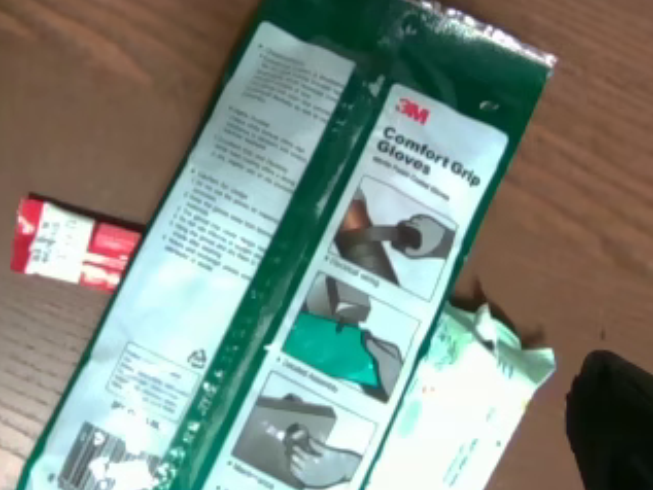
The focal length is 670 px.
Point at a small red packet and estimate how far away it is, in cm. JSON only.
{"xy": [77, 243], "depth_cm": 30.9}
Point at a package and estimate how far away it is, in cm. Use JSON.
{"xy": [223, 418], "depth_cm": 28.2}
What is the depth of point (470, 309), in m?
0.329
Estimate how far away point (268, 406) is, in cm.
28.7
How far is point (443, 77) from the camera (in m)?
0.314
